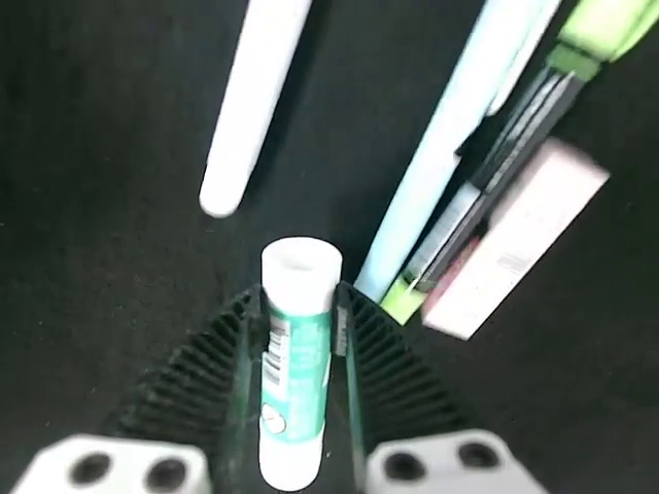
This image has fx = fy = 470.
Of pixel (46, 113) and pixel (41, 274), the more remote from the camera is pixel (41, 274).
The camera is separated from pixel (565, 207) by 12.5 cm.
Pixel (281, 250) lies at roughly 12.6 cm from the camera.
Seen from the camera, the glue stick at pixel (293, 391) lies at a depth of 13.2 cm.
